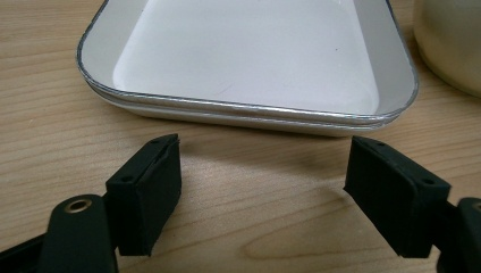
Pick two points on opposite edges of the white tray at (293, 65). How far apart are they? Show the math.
True size ≈ 14.6 cm
Opposite edges: (79, 67), (413, 67)
Size in pixels = 413 − 79 = 334 px
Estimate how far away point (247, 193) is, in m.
0.105
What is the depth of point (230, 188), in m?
0.105
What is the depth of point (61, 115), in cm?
11.8
